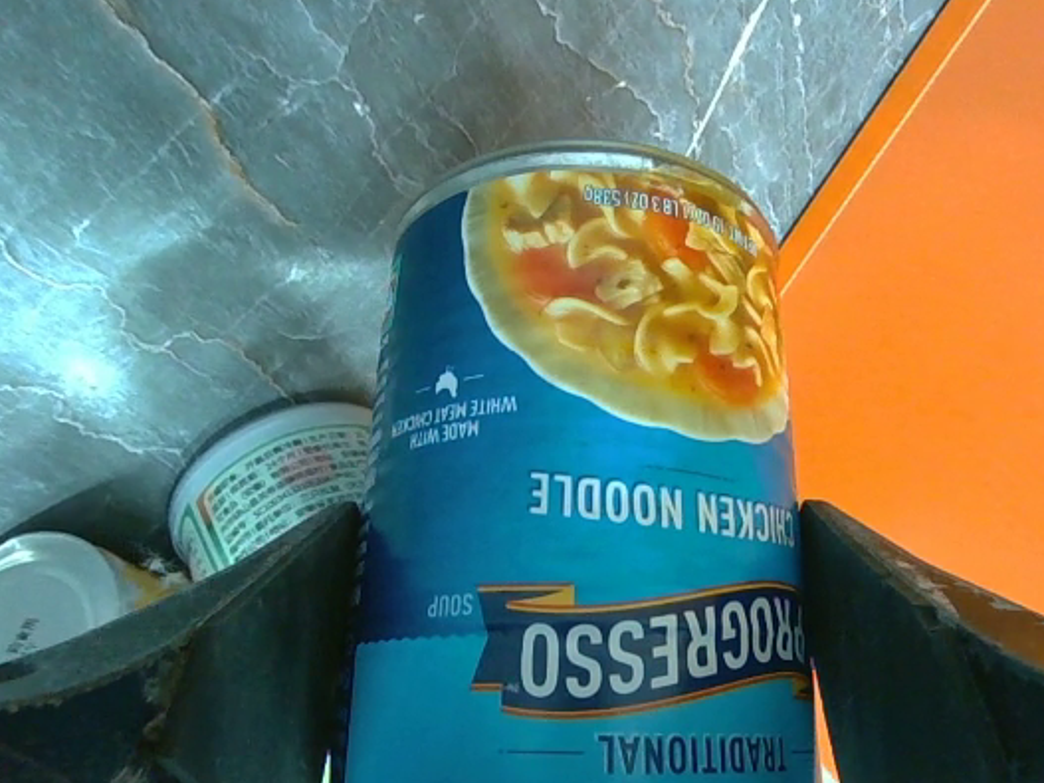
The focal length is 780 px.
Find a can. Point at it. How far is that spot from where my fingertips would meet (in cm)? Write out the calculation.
Where the fingertips would meet: pixel (578, 521), depth ≈ 14.9 cm
Can: pixel (581, 669), depth ≈ 9.5 cm
Ahead = object depth − fingertip depth = 9.5 − 14.9 = -5.4 cm
Right of the fingertips ≈ 0.1 cm
Down from the fingertips ≈ 1.1 cm
Distance = √(ahead² + right² + down²) = √((-5.4)² + 0.1² + 1.1²) = 5.5 cm
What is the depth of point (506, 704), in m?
0.094
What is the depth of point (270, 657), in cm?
10.4
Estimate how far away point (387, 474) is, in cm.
11.8
